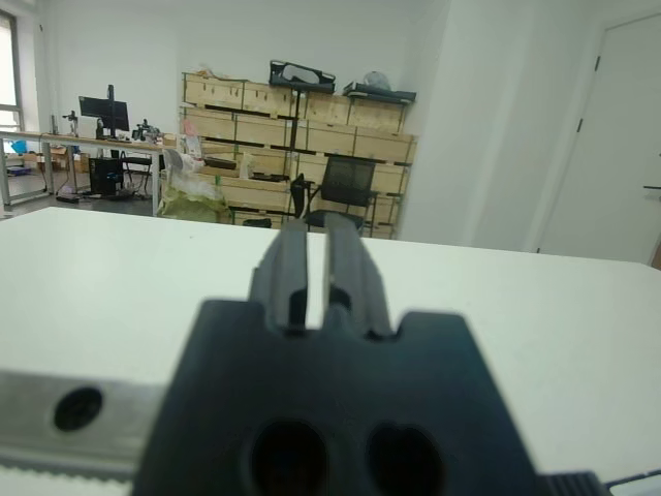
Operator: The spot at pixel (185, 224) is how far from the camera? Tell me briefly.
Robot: The camera is 60 cm from the spot at pixel (185, 224).
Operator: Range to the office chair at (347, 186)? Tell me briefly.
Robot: 255 cm from the camera.
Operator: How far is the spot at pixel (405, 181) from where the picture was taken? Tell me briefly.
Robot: Estimated at 274 cm.
